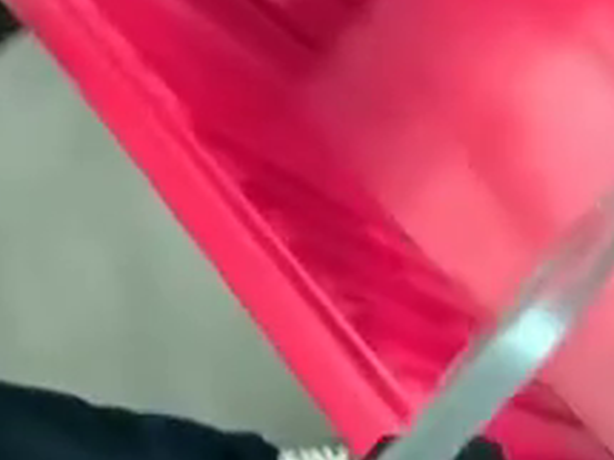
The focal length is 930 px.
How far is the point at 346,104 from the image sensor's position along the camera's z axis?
50.9 centimetres

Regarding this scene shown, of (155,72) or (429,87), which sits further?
(429,87)

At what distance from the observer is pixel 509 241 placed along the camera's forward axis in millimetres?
447

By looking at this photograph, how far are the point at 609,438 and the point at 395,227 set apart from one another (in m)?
0.144

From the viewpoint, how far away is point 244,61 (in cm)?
47.1

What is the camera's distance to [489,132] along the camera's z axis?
0.467m

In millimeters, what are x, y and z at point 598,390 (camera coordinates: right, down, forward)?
(130, 71, 402)

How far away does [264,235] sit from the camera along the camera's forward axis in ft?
0.951

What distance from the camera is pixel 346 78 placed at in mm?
511

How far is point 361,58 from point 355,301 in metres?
0.244

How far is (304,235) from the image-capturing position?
316mm

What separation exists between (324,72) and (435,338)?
0.719ft

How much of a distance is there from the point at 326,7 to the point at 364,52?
0.033 m

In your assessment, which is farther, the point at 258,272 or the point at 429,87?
the point at 429,87

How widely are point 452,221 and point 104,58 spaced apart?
19.9 centimetres

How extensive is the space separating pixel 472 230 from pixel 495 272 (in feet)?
0.085

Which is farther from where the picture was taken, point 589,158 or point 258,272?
point 589,158

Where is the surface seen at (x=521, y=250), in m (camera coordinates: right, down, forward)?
(0.103, 0.010, 0.442)

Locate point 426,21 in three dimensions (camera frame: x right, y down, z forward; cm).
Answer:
(6.4, -10.9, 49.9)

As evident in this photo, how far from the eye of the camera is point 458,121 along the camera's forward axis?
18.79 inches

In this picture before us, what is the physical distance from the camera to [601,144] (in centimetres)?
43.8
